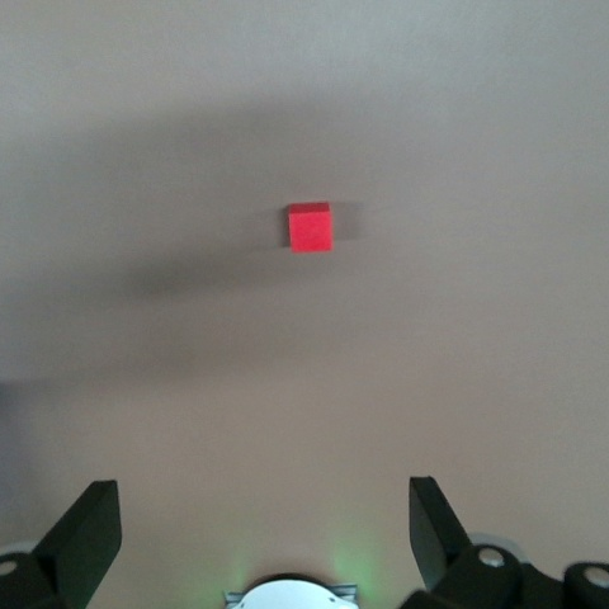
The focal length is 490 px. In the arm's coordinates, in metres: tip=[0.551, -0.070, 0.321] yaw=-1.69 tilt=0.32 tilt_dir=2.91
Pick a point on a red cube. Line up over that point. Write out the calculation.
Red cube: pixel (310, 231)
Spot straight below the gripper: (293, 235)
Gap right in the picture ≈ 0.014 m
Gap up in the picture ≈ 0.003 m
Picture right, in the arm's axes = (cos(yaw), sin(yaw)) = (cos(-1.69), sin(-1.69)) = (-0.119, -0.993)
Picture up, in the arm's axes = (-sin(yaw), cos(yaw)) = (0.993, -0.119)
Move = gap right × picture right + gap up × picture up = 0.014 × (-0.119, -0.993) + 0.003 × (0.993, -0.119) = (0.001, -0.014) m
Target = tip + move = (0.551, -0.070) + (0.001, -0.014) = (0.552, -0.084) m
Length of the move = √(0.001² + (-0.014)²) = 0.014 m
Already lined up (within 0.02 m)? 0.014 < 0.02, so yes
